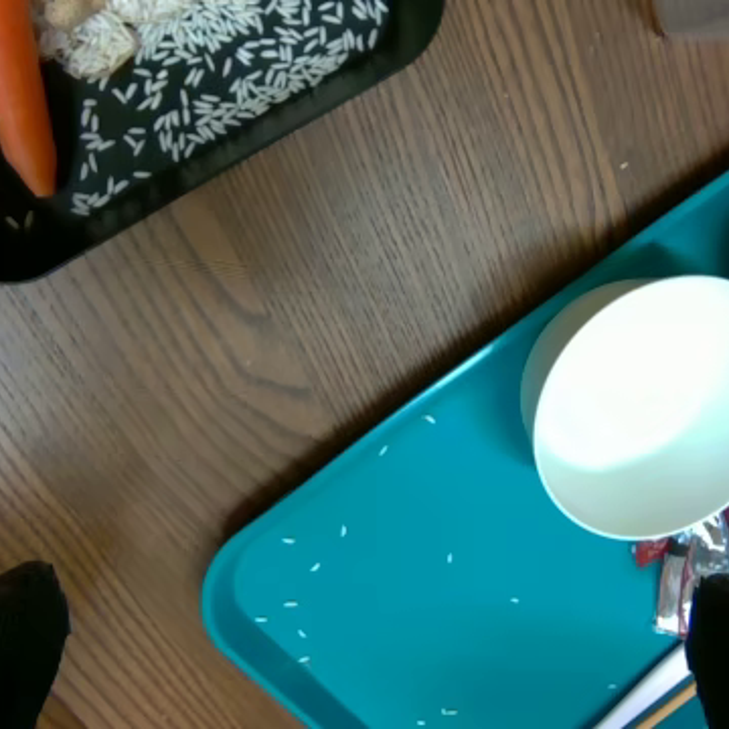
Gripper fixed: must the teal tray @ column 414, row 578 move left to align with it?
Yes
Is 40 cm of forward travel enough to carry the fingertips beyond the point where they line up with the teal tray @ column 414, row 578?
Yes
